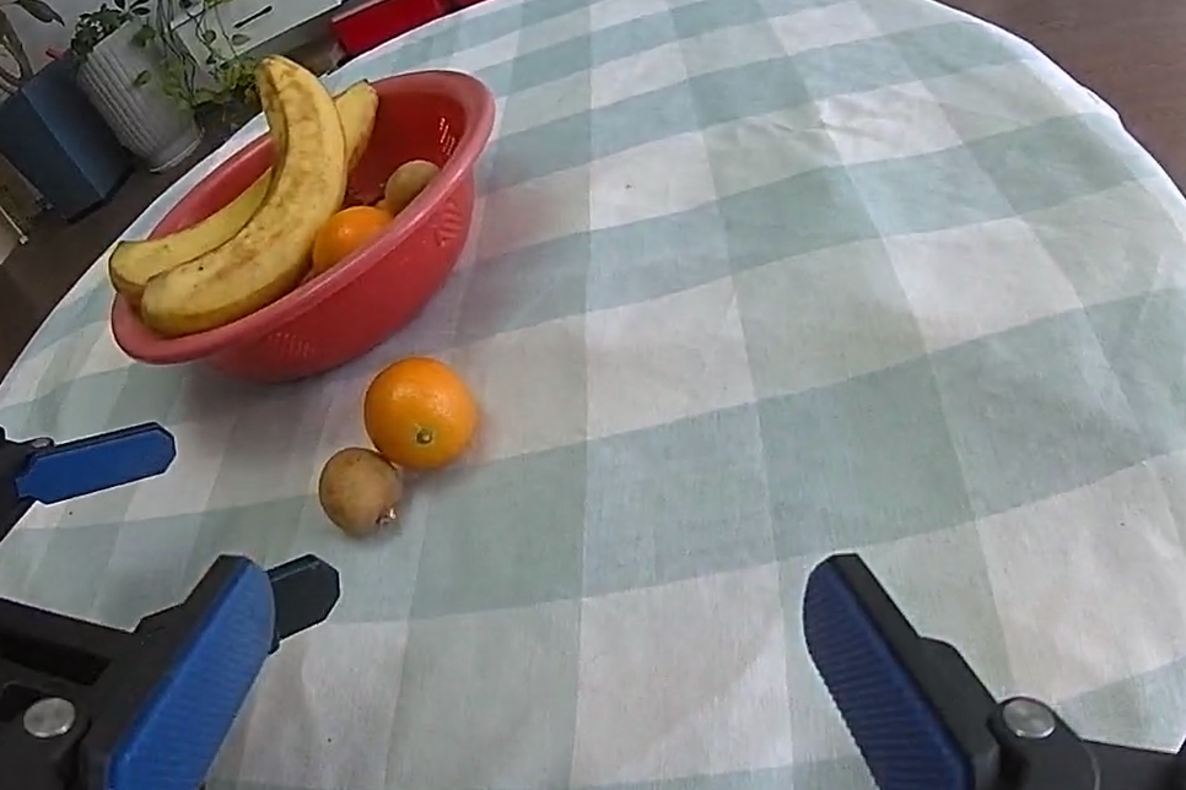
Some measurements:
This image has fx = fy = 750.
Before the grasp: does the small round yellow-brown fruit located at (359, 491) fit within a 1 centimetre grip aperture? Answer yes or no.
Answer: no
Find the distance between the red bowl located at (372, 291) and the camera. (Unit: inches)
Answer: 10.7 inches
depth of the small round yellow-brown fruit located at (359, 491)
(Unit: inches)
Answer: 9.1 inches
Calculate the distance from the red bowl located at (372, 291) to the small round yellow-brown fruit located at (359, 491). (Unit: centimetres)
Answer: 7.8 centimetres
